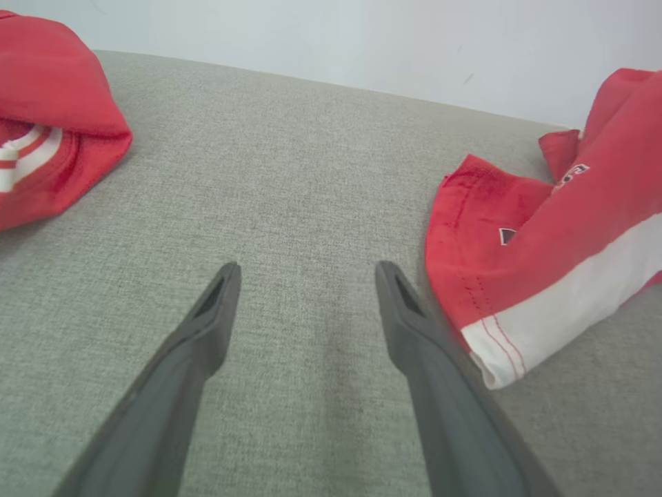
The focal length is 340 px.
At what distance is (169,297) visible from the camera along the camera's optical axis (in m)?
0.146

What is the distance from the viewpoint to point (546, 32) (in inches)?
20.91

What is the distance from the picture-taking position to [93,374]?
120 mm

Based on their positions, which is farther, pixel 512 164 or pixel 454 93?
pixel 454 93

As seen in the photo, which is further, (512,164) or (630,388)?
(512,164)

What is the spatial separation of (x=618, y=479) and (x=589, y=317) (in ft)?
0.223

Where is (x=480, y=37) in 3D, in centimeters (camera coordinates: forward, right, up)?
(53.7, 23.1, 32.5)

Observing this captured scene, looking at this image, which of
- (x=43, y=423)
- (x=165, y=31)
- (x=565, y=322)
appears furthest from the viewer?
(x=165, y=31)

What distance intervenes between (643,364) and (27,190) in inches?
12.37

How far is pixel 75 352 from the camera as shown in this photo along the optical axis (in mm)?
123

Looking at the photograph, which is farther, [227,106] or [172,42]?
[172,42]

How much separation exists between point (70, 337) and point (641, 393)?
0.262 meters

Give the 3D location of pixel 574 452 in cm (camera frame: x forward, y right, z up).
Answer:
(13.9, 10.2, -8.5)

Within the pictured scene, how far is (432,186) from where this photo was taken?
241mm

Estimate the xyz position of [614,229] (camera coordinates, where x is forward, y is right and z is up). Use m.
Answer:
(0.173, 0.141, 0.009)

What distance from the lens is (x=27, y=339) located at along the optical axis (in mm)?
122

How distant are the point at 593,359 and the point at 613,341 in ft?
0.068

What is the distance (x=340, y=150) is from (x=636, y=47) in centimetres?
60.4

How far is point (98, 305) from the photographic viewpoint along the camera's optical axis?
13.6 centimetres

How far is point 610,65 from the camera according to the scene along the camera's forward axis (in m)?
0.560

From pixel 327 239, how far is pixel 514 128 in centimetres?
29.2

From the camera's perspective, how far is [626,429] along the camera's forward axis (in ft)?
0.490

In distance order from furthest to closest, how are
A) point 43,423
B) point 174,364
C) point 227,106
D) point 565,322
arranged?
point 227,106, point 565,322, point 43,423, point 174,364
